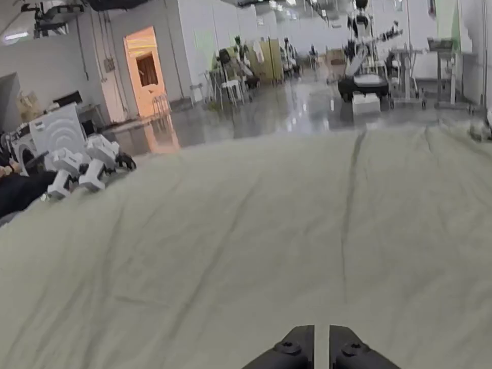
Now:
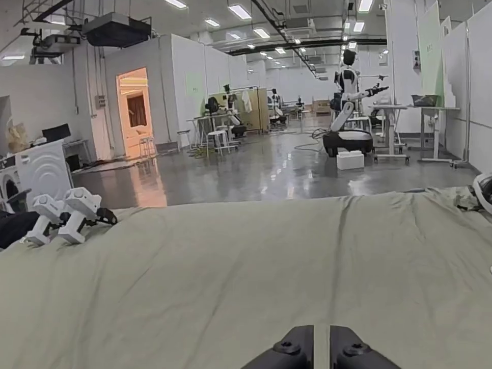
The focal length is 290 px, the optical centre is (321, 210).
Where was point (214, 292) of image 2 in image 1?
[233, 211]
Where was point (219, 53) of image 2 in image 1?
[227, 6]
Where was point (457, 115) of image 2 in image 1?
[473, 60]
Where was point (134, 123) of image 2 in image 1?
[145, 83]
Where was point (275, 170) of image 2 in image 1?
[290, 120]
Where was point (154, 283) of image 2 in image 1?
[174, 210]
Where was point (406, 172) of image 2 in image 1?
[422, 115]
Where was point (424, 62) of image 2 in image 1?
[439, 6]
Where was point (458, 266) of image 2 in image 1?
[471, 185]
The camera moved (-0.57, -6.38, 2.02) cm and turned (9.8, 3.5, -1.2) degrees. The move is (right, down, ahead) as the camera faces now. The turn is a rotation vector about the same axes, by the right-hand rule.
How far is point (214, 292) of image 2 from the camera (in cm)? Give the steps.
In image 1: (233, 211)
Lens distortion: too large to triangulate
Depth ≈ 51.6 cm
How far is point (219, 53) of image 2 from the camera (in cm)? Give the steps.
In image 1: (227, 6)
Lens distortion: too large to triangulate
Depth ≈ 658.6 cm
